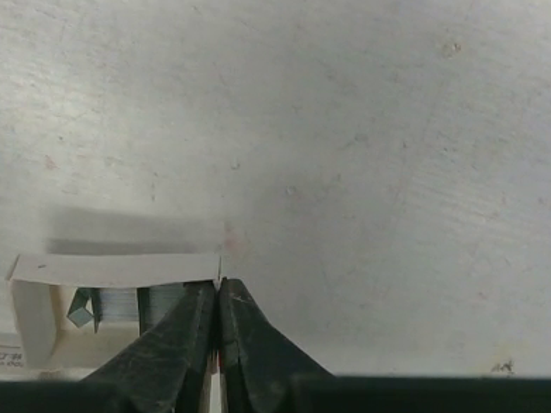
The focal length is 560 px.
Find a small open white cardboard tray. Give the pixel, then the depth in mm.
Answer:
[47, 305], 147 mm

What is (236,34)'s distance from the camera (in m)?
0.138

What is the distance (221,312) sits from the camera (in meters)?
0.122

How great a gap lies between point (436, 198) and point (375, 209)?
0.017 metres

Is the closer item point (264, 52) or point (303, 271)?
point (264, 52)

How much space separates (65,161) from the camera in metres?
0.146

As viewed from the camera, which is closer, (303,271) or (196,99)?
(196,99)

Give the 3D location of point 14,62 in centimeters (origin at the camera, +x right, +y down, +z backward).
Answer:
(-6.6, -3.6, -13.5)

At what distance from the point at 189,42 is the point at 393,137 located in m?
0.059

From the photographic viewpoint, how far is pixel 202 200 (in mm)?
154

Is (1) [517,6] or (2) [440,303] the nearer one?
(1) [517,6]

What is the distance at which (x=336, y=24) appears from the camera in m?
0.140

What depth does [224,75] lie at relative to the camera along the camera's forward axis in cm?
14.2

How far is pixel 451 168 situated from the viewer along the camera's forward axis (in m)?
0.157

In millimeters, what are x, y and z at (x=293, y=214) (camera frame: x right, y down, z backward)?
(5, 2, -158)

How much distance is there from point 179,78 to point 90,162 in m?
0.034

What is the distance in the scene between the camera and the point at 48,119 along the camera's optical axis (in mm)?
142

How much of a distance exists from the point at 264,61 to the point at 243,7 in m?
0.014
